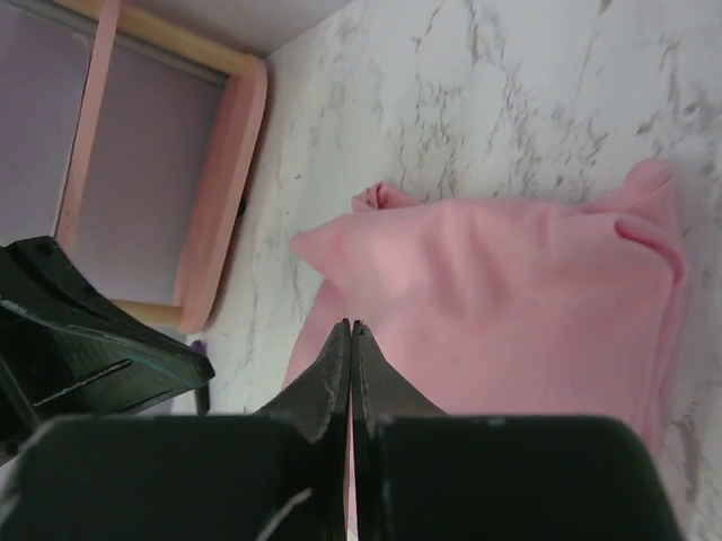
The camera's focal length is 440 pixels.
Taking depth into account, the surface at x=598, y=196 and the surface at x=377, y=271 are 11.3 cm apart.
Taking depth into account, the surface at x=684, y=489 and the surface at x=217, y=362 are 51.0 cm apart.
Taking depth into account, the surface at x=331, y=516 and the surface at x=687, y=266 are 15.0 cm apart.
From the viewpoint of this photo, the surface at x=687, y=266 is 14.9 cm away.
The depth gap between the surface at x=331, y=516 and the farther surface at x=377, y=271 is 18.2 cm.
The distance from the camera to the surface at x=306, y=522 is 4.7 cm.
